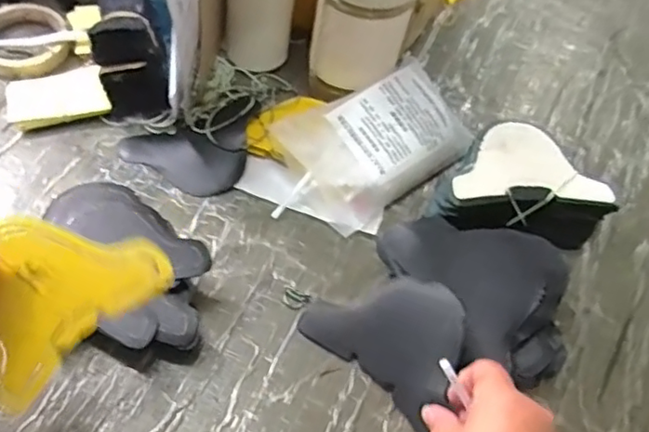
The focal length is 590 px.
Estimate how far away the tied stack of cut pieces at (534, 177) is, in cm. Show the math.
Opposite edges: (469, 150), (583, 246)
Real span ≈ 12.8 cm
Span in the image = √((583 - 469)² + (246 - 150)²) = 149 px
Depth = focal length × real span / span in the image = 590 × 12.8 / 149 = 50.7 cm
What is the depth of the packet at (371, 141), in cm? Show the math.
Opposite edges: (289, 166), (427, 74)
Real span ≈ 14.8 cm
Span in the image = √((427 - 289)² + (166 - 74)²) = 166 px
Depth = focal length × real span / span in the image = 590 × 14.8 / 166 = 52.6 cm
